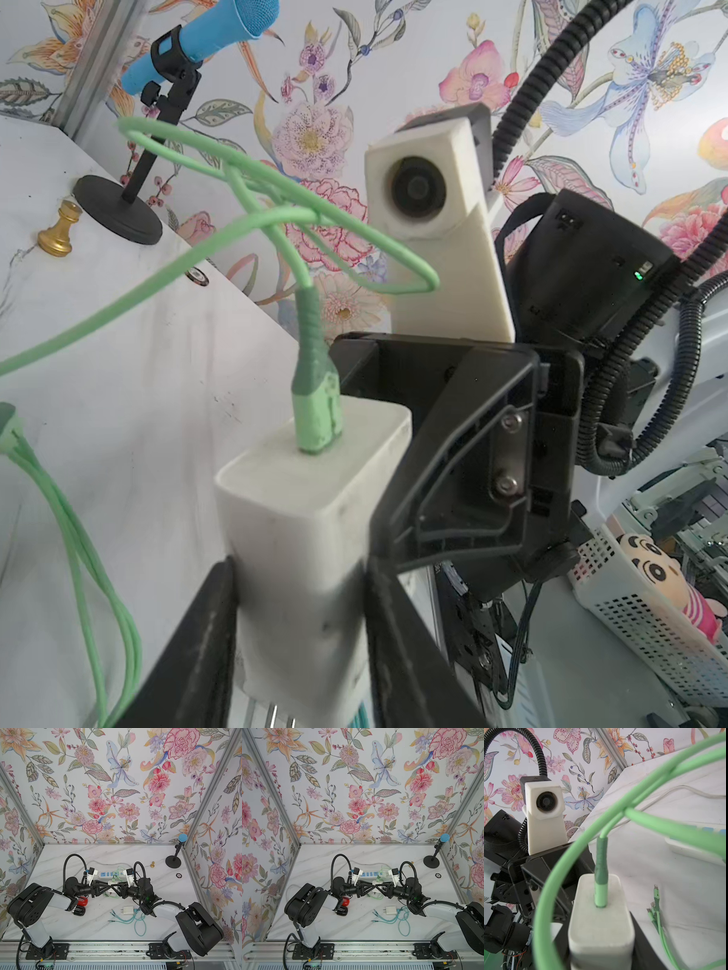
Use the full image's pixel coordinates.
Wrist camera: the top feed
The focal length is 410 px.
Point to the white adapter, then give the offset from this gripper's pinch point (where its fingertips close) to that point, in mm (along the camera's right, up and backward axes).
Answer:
[293, 505], offset (1, 24, 19)

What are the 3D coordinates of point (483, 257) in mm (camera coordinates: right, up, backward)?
(40, 35, -148)

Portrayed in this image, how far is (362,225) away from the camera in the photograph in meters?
0.115

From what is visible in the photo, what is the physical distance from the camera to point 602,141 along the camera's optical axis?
625 millimetres

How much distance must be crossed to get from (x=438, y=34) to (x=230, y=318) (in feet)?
1.532

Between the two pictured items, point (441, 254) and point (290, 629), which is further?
point (441, 254)

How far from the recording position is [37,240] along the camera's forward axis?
13.25 inches

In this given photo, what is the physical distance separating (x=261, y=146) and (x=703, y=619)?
0.948 metres

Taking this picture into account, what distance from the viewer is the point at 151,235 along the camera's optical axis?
48.9cm

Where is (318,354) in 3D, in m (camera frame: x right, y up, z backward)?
(-0.010, 0.002, -0.087)

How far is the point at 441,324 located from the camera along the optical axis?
16.9cm

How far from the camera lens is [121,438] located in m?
0.267

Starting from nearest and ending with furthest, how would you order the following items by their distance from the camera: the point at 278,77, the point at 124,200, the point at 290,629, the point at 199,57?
the point at 290,629
the point at 199,57
the point at 124,200
the point at 278,77

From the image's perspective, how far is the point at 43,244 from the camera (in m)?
0.333

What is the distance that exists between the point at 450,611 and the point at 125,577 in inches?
12.32

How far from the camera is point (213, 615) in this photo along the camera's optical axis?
73mm

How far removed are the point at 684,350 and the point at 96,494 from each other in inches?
13.66

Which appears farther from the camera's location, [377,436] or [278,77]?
[278,77]
